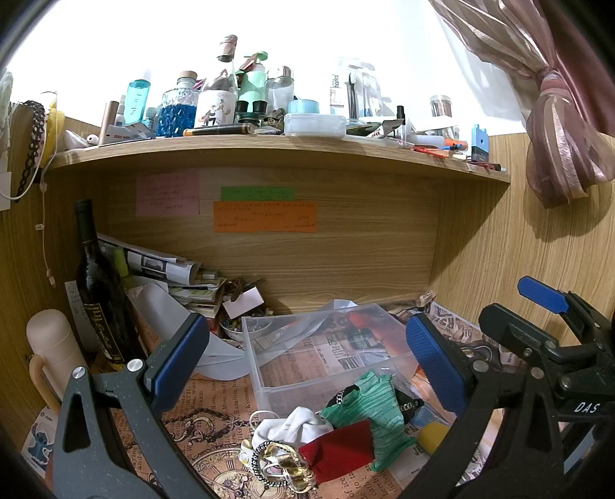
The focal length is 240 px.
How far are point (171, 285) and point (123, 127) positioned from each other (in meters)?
0.247

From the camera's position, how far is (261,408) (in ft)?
0.740

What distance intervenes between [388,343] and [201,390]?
1.080ft

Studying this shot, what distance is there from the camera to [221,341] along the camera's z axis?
14.71 inches

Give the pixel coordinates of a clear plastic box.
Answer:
(326, 346)

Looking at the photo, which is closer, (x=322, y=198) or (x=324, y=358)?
(x=324, y=358)

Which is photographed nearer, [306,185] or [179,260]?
[179,260]

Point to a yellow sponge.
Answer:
(432, 436)

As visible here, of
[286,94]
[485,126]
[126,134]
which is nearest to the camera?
[126,134]

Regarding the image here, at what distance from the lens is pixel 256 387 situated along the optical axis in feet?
0.727

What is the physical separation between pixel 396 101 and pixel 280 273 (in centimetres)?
48.8

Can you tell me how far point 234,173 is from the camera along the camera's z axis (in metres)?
0.421

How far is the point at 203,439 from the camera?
19.4 centimetres

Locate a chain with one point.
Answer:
[407, 403]

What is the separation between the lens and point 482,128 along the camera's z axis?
12.85 inches

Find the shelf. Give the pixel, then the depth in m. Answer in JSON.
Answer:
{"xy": [269, 150], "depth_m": 0.239}

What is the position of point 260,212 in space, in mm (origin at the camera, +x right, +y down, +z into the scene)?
(-90, -71, 451)

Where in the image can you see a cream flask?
(52,346)

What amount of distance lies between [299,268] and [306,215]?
0.366 ft

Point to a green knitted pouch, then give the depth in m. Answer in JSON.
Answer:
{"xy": [368, 407], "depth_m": 0.184}

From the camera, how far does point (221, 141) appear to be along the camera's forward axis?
0.694 ft

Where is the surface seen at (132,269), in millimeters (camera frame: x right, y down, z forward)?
(-276, 32, 298)

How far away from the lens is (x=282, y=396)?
0.746 feet
